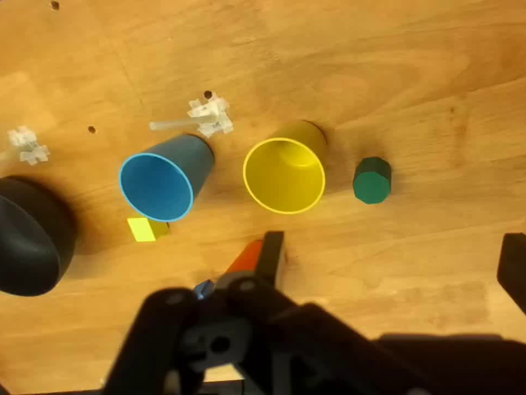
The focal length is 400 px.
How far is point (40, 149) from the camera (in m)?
0.503
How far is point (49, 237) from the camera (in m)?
0.486
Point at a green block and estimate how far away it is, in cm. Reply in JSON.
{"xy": [373, 170], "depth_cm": 40.4}
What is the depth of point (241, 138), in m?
0.450
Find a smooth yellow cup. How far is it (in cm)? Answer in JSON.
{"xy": [283, 163], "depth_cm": 44.3}
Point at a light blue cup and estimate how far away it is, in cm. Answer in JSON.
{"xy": [164, 173], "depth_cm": 46.4}
